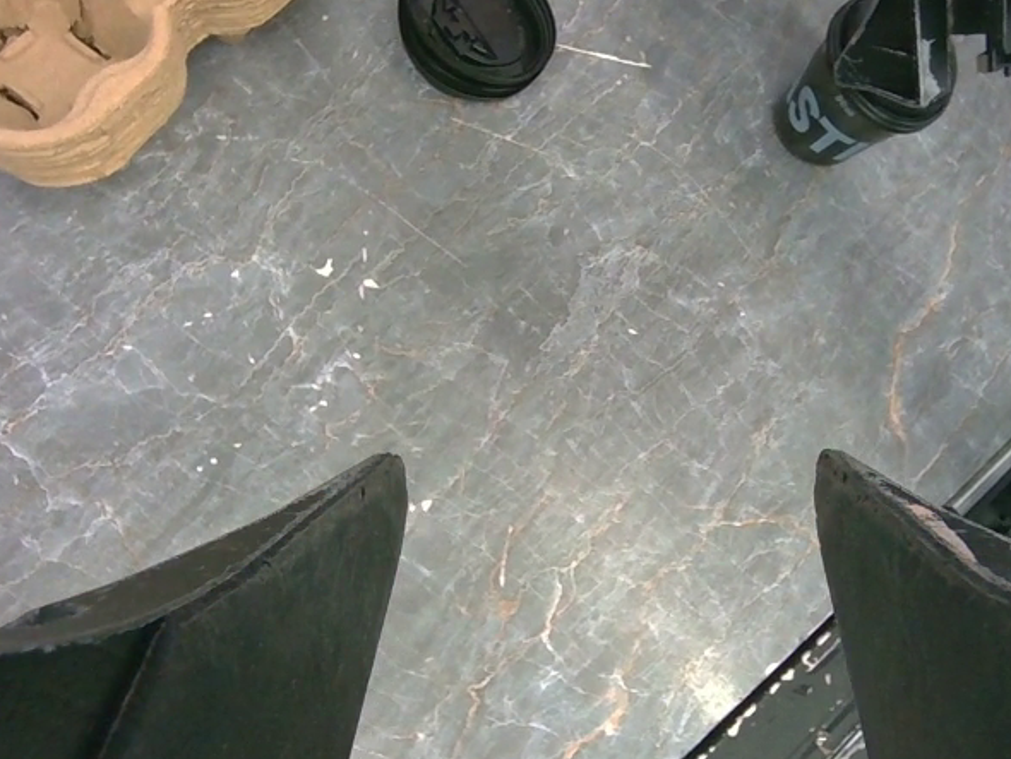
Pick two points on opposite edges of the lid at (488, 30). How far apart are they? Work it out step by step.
Actual size ≈ 9.3 cm
Edge pixels: (400, 30), (554, 30)
Size in the image = 554 - 400 = 154 px
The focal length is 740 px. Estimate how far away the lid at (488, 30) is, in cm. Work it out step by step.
Depth = focal length × actual size / size in the image = 740 × 9.3 / 154 = 44.7 cm
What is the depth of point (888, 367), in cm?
52.7
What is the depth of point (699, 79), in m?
0.516
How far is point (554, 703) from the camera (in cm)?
41.6
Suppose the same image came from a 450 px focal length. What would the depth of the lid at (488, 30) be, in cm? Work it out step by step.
Depth = focal length × actual size / size in the image = 450 × 9.3 / 154 = 27.2 cm
